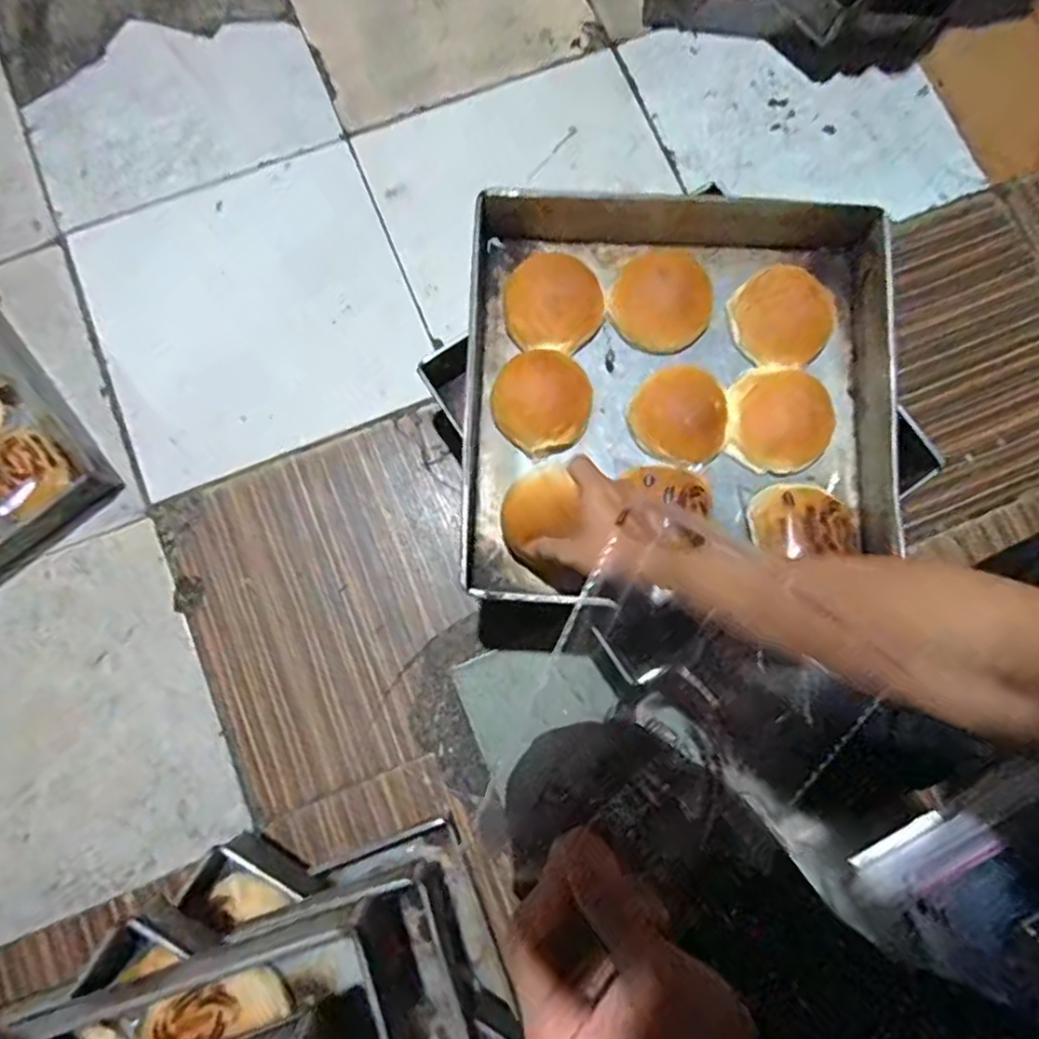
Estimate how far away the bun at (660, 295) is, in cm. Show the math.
Edge pixels: (607, 302), (713, 302)
Real size ≈ 11.1 cm
Apparent size = 713 - 607 = 106 px
Focal length ≈ 650 px
Distance from the camera = focal length · real size / apparent size = 650 · 11.1 / 106 = 68.1 cm
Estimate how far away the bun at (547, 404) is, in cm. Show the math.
Edge pixels: (541, 349), (541, 457)
Real size ≈ 11.1 cm
Apparent size = 457 - 349 = 108 px
Distance from the camera = focal length · real size / apparent size = 650 · 11.1 / 108 = 66.8 cm
